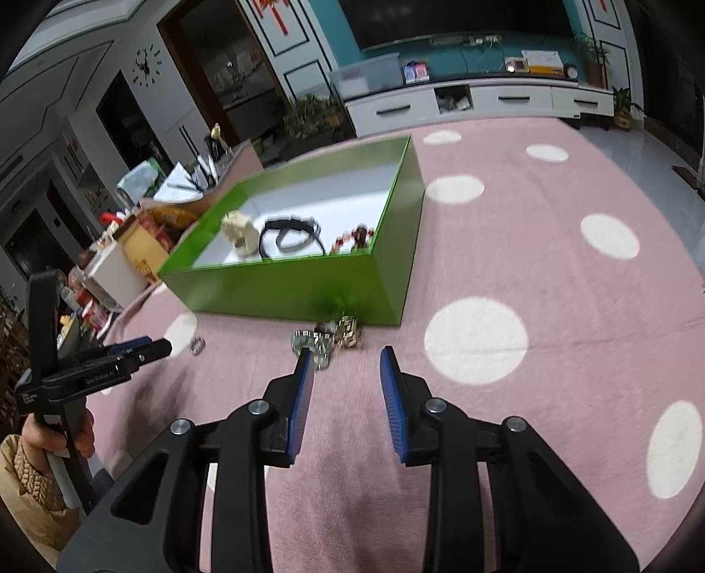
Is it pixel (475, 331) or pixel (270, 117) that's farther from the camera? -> pixel (270, 117)
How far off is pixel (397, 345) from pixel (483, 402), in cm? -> 7.3 centimeters
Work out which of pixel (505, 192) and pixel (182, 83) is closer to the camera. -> pixel (505, 192)
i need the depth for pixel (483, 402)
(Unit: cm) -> 13.7 centimeters
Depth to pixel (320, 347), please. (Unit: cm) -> 19.9 centimeters
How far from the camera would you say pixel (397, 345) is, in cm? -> 18.7 centimeters
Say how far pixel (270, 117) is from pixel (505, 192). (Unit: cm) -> 385.7 centimeters
